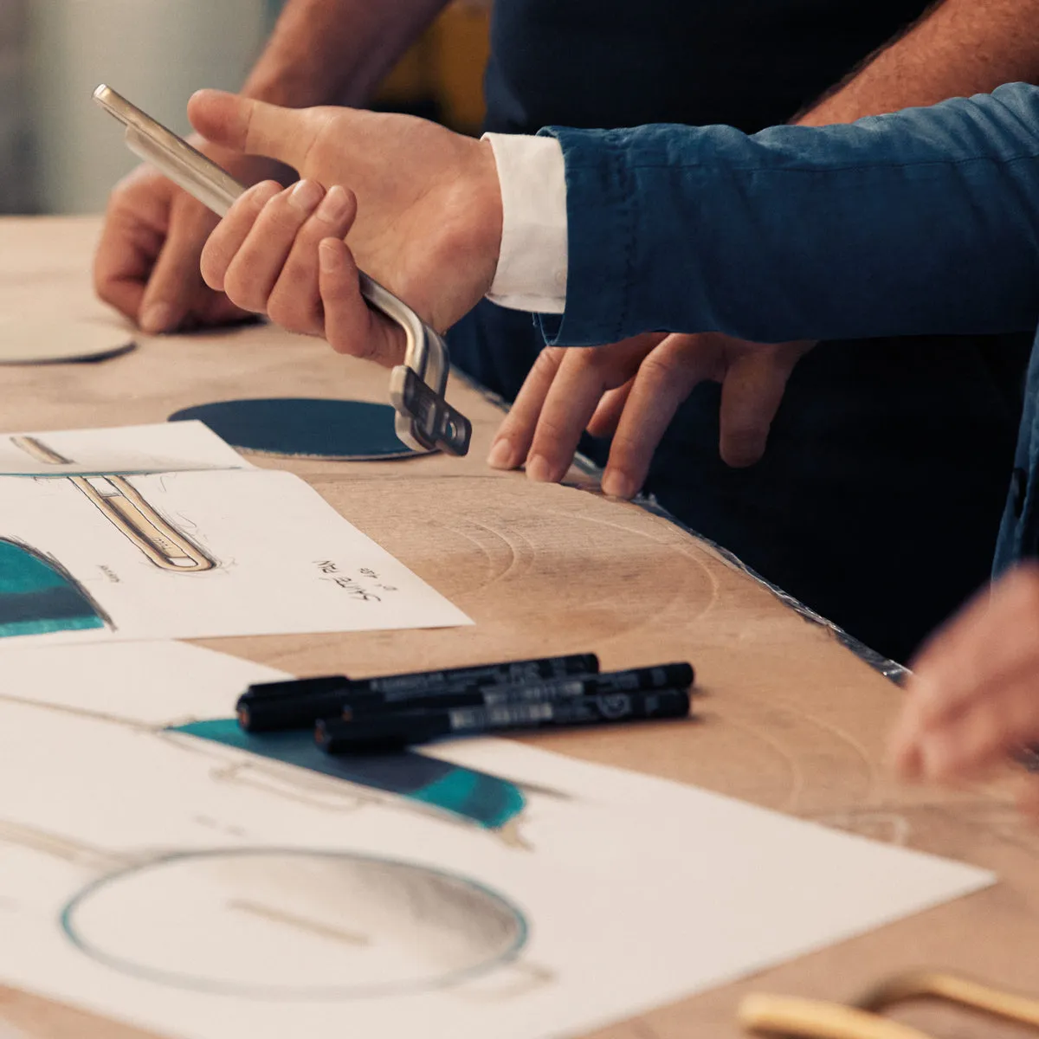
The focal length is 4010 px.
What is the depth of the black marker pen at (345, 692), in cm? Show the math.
Opposite edges: (235, 712), (597, 669)
Real size across the view ≈ 15.2 cm
Apparent size = √((597 - 235)² + (712 - 669)²) = 365 px
Depth = focal length × real size / apparent size = 4010 × 15.2 / 365 = 167.0 cm
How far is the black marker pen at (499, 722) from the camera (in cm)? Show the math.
Opposite edges: (317, 739), (691, 706)
Real size across the view ≈ 15.6 cm
Apparent size = √((691 - 317)² + (739 - 706)²) = 375 px
Depth = focal length × real size / apparent size = 4010 × 15.6 / 375 = 166.8 cm
